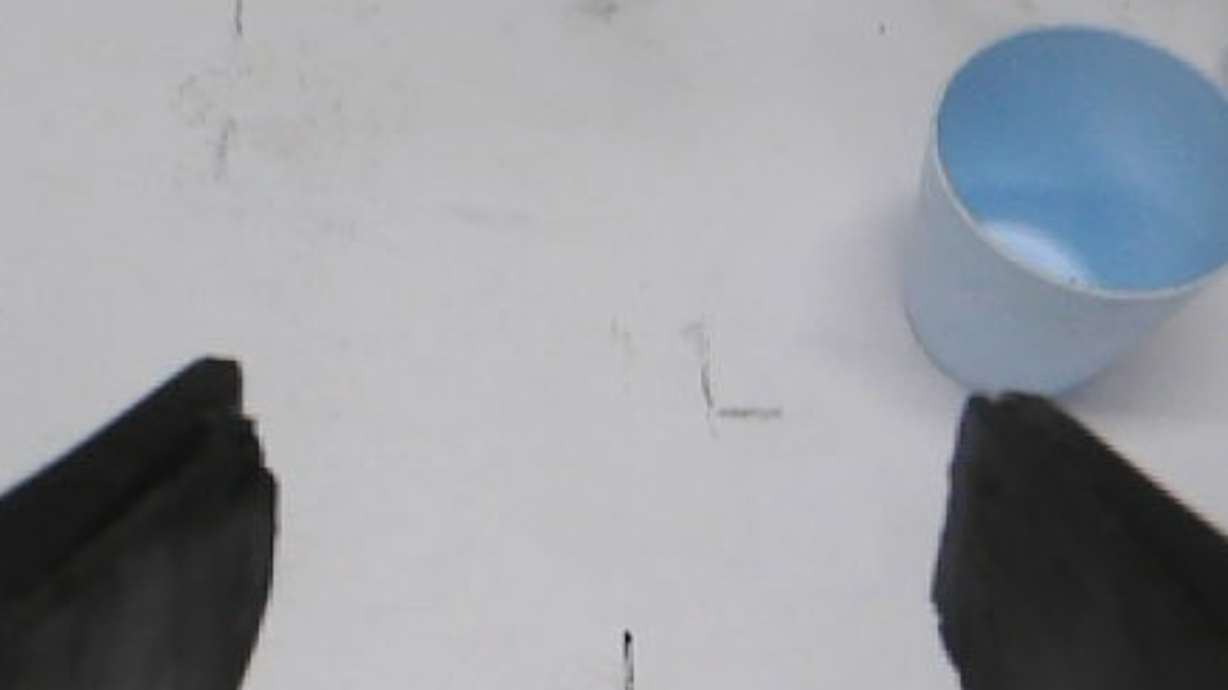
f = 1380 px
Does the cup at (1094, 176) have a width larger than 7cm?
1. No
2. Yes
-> 2
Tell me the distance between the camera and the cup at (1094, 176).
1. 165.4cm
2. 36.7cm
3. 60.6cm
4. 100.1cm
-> 2
